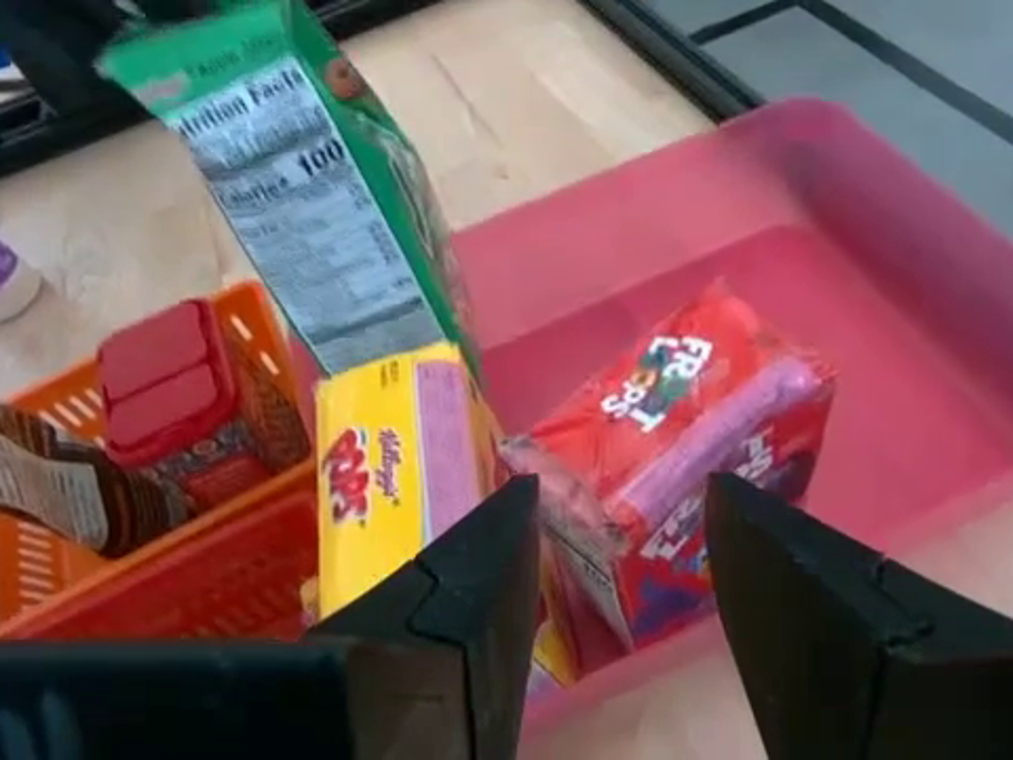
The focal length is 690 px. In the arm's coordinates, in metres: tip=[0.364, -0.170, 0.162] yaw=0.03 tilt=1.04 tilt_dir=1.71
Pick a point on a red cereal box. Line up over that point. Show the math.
Red cereal box: pixel (708, 402)
Going straight down, the gripper lands at: (669, 725)
Error right in the picture ≈ 0.019 m
Error up in the picture ≈ 0.040 m
Picture right, in the arm's axes = (cos(yaw), sin(yaw)) = (cos(0.03), sin(0.03)) = (1.000, 0.030)
Picture up, in the arm's axes = (-sin(yaw), cos(yaw)) = (-0.030, 1.000)
Move = error right × picture right + error up × picture up = 0.019 × (1.000, 0.030) + 0.040 × (-0.030, 1.000) = (0.018, 0.041) m
New position = tip + move = (0.364, -0.170) + (0.018, 0.041) = (0.382, -0.129) m
Length of the move = √(0.018² + 0.041²) = 0.045 m
Lined up before moving (within 0.02 m)? 0.045 ≥ 0.02, so no
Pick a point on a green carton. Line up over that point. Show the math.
Green carton: pixel (239, 74)
Going straight down, the gripper lands at: (669, 725)
Error right in the picture ≈ -0.074 m
Error up in the picture ≈ 0.092 m
Picture right, in the arm's axes = (cos(yaw), sin(yaw)) = (cos(0.03), sin(0.03)) = (1.000, 0.030)
Picture up, in the arm's axes = (-sin(yaw), cos(yaw)) = (-0.030, 1.000)
Move = error right × picture right + error up × picture up = -0.074 × (1.000, 0.030) + 0.092 × (-0.030, 1.000) = (-0.077, 0.090) m
New position = tip + move = (0.364, -0.170) + (-0.077, 0.090) = (0.287, -0.080) m
Length of the move = √((-0.077)² + 0.090²) = 0.118 m
Lined up before moving (within 0.02 m)? 0.118 ≥ 0.02, so no
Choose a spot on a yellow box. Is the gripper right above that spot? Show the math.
Yellow box: pixel (408, 431)
Going straight down, the gripper lands at: (669, 725)
Error right in the picture ≈ -0.050 m
Error up in the picture ≈ 0.038 m
Picture right, in the arm's axes = (cos(yaw), sin(yaw)) = (cos(0.03), sin(0.03)) = (1.000, 0.030)
Picture up, in the arm's axes = (-sin(yaw), cos(yaw)) = (-0.030, 1.000)
Move = error right × picture right + error up × picture up = -0.050 × (1.000, 0.030) + 0.038 × (-0.030, 1.000) = (-0.051, 0.036) m
New position = tip + move = (0.364, -0.170) + (-0.051, 0.036) = (0.313, -0.134) m
Length of the move = √((-0.051)² + 0.036²) = 0.062 m
Lined up (within 0.02 m)? 0.062 ≥ 0.02, so no
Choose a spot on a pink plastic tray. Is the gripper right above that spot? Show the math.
Pink plastic tray: pixel (995, 376)
Going straight down, the gripper lands at: (669, 725)
Error right in the picture ≈ 0.141 m
Error up in the picture ≈ 0.118 m
Picture right, in the arm's axes = (cos(yaw), sin(yaw)) = (cos(0.03), sin(0.03)) = (1.000, 0.030)
Picture up, in the arm's axes = (-sin(yaw), cos(yaw)) = (-0.030, 1.000)
Move = error right × picture right + error up × picture up = 0.141 × (1.000, 0.030) + 0.118 × (-0.030, 1.000) = (0.137, 0.122) m
New position = tip + move = (0.364, -0.170) + (0.137, 0.122) = (0.501, -0.048) m
Length of the move = √(0.137² + 0.122²) = 0.183 m
Lined up (within 0.02 m)? 0.183 ≥ 0.02, so no
